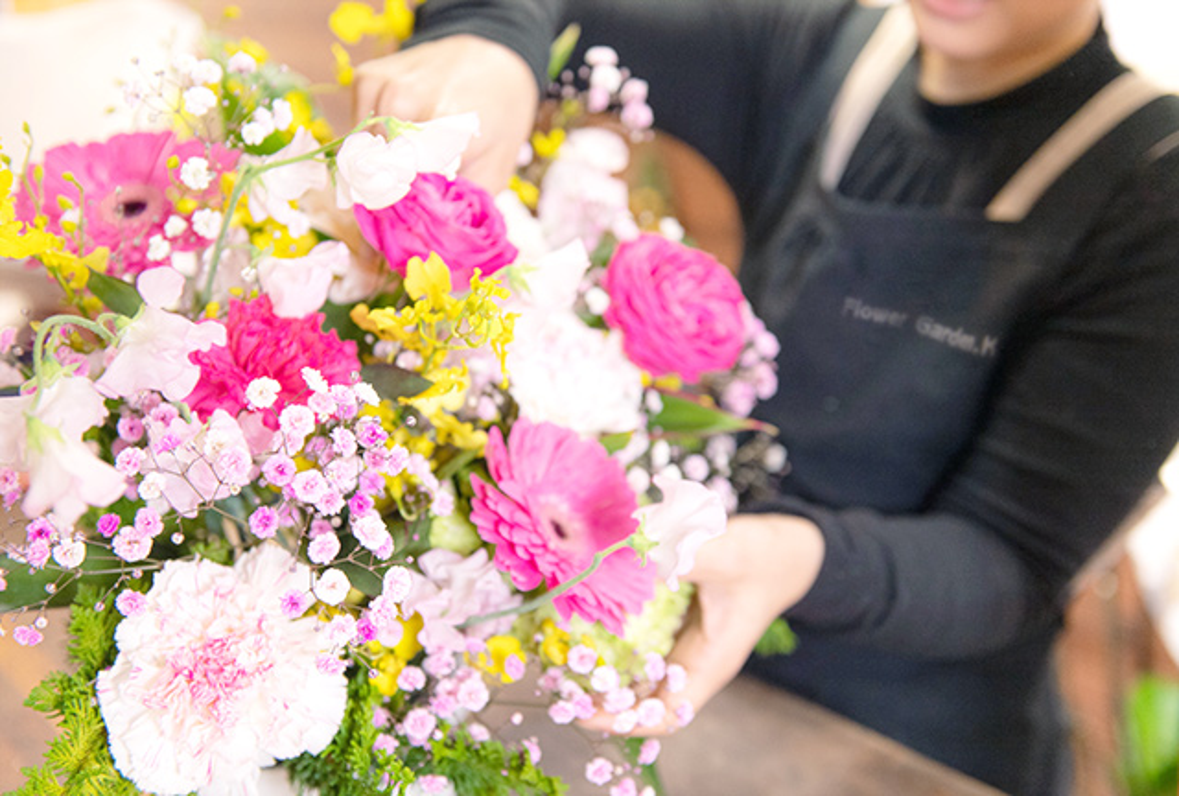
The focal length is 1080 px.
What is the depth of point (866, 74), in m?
0.91
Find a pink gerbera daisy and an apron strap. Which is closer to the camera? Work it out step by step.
Pink gerbera daisy: pixel (122, 194), depth: about 49.8 cm
Apron strap: pixel (1071, 144), depth: about 74.7 cm
Compare the depths: 49.8 < 74.7
Answer: pink gerbera daisy
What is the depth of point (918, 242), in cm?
83.0
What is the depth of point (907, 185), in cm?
86.2
